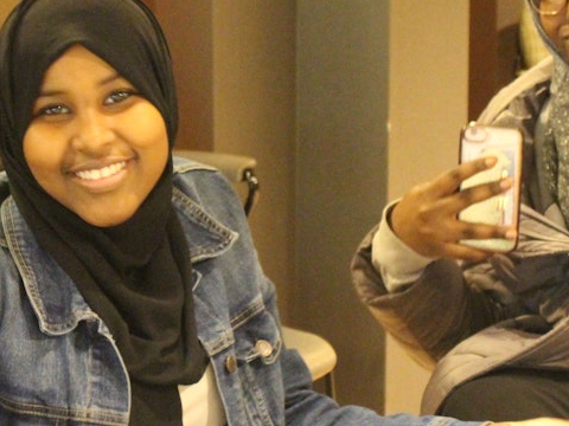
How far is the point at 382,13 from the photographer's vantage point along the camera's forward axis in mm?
2966

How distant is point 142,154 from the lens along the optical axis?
4.48 ft

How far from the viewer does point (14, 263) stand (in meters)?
1.29

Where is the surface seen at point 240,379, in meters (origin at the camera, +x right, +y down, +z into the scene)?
(-0.05, 0.20, 1.44)

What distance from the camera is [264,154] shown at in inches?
127

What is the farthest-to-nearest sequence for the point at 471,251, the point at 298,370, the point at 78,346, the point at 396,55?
the point at 396,55
the point at 471,251
the point at 298,370
the point at 78,346

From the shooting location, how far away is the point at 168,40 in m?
3.18

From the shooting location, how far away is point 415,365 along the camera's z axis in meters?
3.12

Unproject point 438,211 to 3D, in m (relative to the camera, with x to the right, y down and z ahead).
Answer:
(0.24, 0.00, 1.81)

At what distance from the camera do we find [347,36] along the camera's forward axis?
3069mm

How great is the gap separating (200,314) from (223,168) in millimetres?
1267

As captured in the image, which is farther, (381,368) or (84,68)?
(381,368)

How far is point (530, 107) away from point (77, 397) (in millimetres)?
1132

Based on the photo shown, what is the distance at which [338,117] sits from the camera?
3.12 m

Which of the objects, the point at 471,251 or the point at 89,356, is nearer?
the point at 89,356

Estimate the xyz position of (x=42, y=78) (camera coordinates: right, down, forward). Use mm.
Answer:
(-263, -147, 1304)

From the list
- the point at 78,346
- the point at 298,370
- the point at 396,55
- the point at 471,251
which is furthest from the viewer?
the point at 396,55

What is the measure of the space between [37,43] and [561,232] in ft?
3.14

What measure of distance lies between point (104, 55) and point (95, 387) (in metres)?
0.37

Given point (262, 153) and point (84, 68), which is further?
point (262, 153)

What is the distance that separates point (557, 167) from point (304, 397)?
2.52 ft

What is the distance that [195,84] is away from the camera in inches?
123

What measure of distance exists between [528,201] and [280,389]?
2.54 feet
